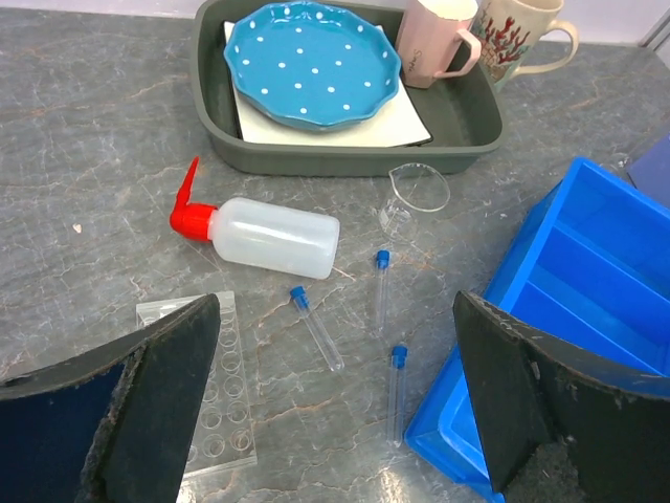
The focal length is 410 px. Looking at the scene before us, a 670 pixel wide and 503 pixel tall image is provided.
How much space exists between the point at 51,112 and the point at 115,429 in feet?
1.562

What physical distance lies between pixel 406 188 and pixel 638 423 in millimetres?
431

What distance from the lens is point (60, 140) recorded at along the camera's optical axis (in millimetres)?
417

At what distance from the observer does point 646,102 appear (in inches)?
26.85

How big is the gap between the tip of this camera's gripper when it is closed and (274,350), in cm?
22.5

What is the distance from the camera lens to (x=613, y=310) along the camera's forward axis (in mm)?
436

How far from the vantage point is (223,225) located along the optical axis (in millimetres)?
349

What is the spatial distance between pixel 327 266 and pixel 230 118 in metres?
0.224

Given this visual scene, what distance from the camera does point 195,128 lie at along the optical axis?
459mm

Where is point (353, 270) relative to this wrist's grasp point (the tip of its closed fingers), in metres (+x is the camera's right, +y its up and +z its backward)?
(0.014, 0.001, -0.262)

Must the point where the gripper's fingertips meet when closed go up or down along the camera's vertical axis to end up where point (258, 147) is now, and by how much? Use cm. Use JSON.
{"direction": "up", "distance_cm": 11.8}

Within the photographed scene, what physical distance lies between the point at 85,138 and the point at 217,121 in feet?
0.445

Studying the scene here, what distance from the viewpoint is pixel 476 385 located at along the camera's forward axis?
12.5 centimetres

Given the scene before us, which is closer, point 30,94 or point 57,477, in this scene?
point 57,477

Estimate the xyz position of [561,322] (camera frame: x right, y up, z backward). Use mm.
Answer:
(204, -64, -376)

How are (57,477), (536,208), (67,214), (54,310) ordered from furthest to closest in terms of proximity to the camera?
(536,208) > (67,214) > (54,310) > (57,477)

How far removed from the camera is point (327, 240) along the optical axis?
0.354m

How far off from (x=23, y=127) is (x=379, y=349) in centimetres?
42.3

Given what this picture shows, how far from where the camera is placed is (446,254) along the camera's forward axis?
0.444m

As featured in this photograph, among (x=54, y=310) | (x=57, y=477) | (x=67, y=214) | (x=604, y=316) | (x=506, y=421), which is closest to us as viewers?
(x=57, y=477)

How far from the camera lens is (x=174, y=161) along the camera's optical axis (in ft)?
1.418

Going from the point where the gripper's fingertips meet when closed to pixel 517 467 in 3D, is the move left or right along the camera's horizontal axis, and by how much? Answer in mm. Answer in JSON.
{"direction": "right", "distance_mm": 44}

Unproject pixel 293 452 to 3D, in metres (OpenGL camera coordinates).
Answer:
(-0.037, -0.157, -0.321)

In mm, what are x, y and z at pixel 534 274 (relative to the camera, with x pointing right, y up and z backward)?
(211, -23, -446)

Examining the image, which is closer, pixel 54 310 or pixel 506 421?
pixel 506 421

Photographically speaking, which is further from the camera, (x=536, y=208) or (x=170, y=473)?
(x=536, y=208)

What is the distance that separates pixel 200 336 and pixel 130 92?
44.3 cm
